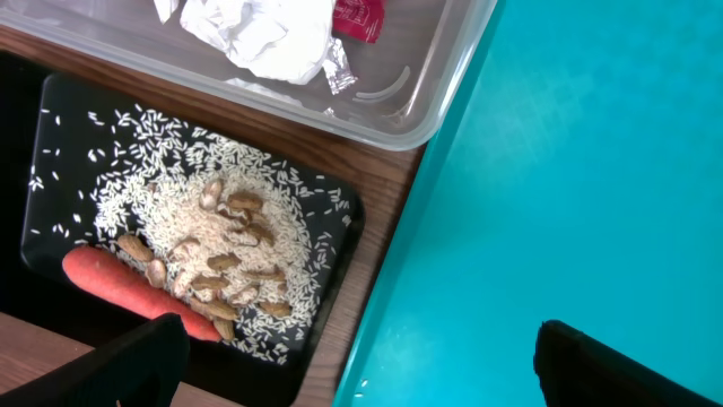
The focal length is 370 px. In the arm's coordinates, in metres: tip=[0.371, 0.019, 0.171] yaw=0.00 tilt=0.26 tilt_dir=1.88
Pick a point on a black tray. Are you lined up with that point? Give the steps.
Black tray: at (250, 380)
Where the gripper would land: (382, 201)
Error right in the image ≈ -0.103 m
Error up in the image ≈ -0.147 m
Image right, in the arm's axes = (cos(yaw), sin(yaw)) = (cos(0.00), sin(0.00)) = (1.000, 0.000)
Image up, in the arm's axes = (-sin(yaw), cos(yaw)) = (0.000, 1.000)
Move = error right * image right + error up * image up = -0.103 * (1.000, 0.000) + (-0.147) * (0.000, 1.000) = (-0.103, -0.147) m
New position = tip + move = (0.371, 0.019) + (-0.103, -0.147) = (0.268, -0.128) m
Length of the move = sqrt((-0.103)^2 + (-0.147)^2) = 0.179 m
Lined up (within 0.02 m)? 0.179 >= 0.02, so no
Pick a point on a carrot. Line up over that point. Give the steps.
Carrot: at (96, 271)
Where the gripper would land: (382, 201)
Error right in the image ≈ -0.216 m
Error up in the image ≈ -0.057 m
Image right, in the arm's axes = (cos(yaw), sin(yaw)) = (cos(0.00), sin(0.00)) = (1.000, 0.000)
Image up, in the arm's axes = (-sin(yaw), cos(yaw)) = (0.000, 1.000)
Move = error right * image right + error up * image up = -0.216 * (1.000, 0.000) + (-0.057) * (0.000, 1.000) = (-0.216, -0.057) m
New position = tip + move = (0.371, 0.019) + (-0.216, -0.057) = (0.155, -0.038) m
Length of the move = sqrt((-0.216)^2 + (-0.057)^2) = 0.223 m
Lined up already (within 0.02 m)? 0.223 >= 0.02, so no
